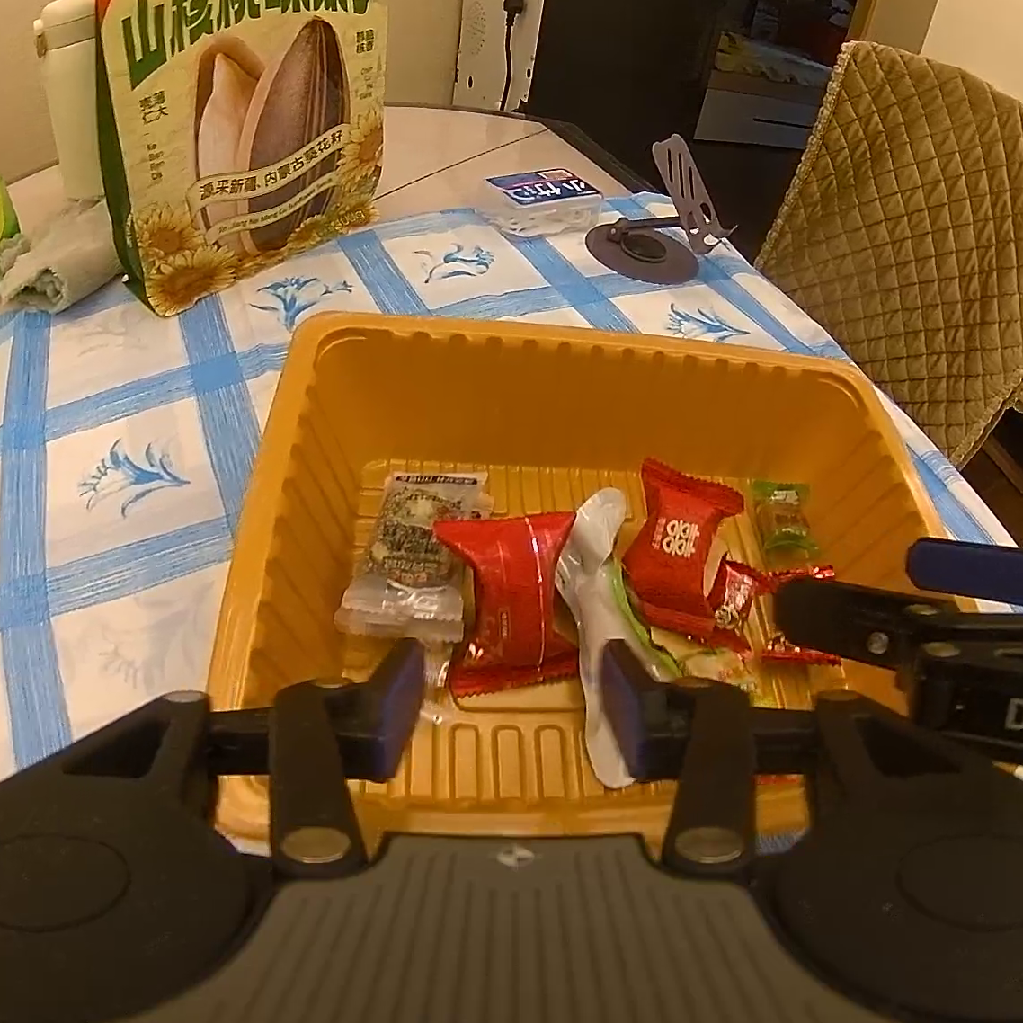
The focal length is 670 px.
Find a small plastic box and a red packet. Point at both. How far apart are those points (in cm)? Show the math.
Small plastic box: at (543, 202), depth ≈ 44.9 cm
Red packet: at (513, 649), depth ≈ 23.4 cm
Offset across the image ≈ 26.2 cm
Depth offset = 44.9 - 23.4 = 21.5 cm
Straight-line distance = √(offset across the image² + depth offset²) = √(26.2² + 21.5²) = 33.9 cm
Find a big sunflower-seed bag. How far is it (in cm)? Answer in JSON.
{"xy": [239, 36], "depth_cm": 27.8}
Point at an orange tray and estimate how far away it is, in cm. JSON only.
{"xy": [558, 413], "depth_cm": 30.2}
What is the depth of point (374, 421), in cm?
29.5
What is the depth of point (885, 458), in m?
0.270
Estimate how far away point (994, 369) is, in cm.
62.6
